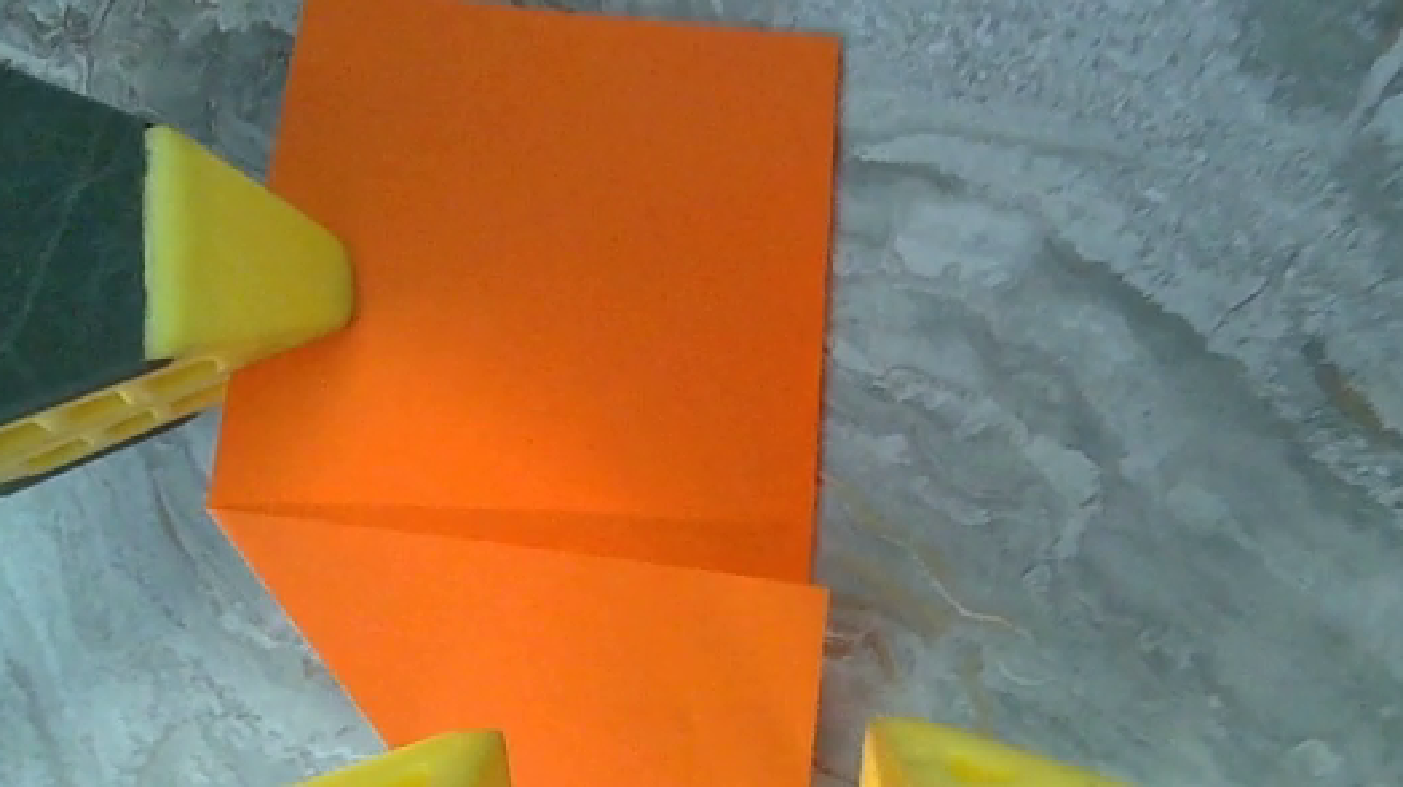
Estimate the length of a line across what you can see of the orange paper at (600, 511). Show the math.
Actual size: about 9.8 cm
Edge pixels: (217, 473), (811, 532)
Size in pixels = sqrt((811 - 217)^2 + (532 - 473)^2) = 597 px
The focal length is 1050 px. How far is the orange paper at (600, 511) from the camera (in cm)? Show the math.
Distance = focal length * actual size / size in pixels = 1050 * 9.8 / 597 = 17.2 cm
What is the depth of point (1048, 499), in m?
0.164
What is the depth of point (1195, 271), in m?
0.163
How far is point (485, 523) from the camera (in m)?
0.173
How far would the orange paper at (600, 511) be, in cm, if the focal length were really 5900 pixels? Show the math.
Distance = focal length * actual size / size in pixels = 5900 * 9.8 / 597 = 96.9 cm
